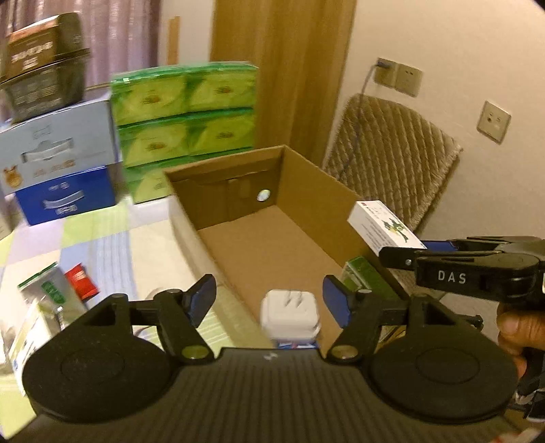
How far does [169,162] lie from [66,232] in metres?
0.251

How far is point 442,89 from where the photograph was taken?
53.3 centimetres

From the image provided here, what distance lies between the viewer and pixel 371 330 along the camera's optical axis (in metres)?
0.070

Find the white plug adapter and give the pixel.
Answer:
[290,318]

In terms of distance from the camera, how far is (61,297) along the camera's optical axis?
23.5cm

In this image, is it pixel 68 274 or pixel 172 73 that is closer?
pixel 68 274

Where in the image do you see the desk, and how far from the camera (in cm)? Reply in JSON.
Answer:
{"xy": [112, 238], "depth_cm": 38.4}

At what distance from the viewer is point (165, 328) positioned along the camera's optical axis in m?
0.071

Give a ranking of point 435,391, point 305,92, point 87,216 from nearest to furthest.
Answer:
1. point 435,391
2. point 87,216
3. point 305,92

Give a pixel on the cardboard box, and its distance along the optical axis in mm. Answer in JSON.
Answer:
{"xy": [316, 201], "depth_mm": 406}

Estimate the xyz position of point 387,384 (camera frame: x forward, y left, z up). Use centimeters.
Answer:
(4.5, -2.7, -3.8)

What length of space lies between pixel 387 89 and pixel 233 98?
553 mm

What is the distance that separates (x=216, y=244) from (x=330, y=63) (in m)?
0.739

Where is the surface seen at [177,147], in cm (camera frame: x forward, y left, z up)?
(43.5, 17.1, 13.1)

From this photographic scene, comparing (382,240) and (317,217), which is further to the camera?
(317,217)

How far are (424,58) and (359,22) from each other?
285 mm

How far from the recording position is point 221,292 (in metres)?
0.227

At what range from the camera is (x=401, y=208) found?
2.258 ft

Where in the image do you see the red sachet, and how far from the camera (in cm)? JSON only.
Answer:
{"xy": [80, 279], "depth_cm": 29.1}

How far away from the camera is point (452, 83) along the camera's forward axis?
1.636 ft

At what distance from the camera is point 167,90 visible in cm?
36.5
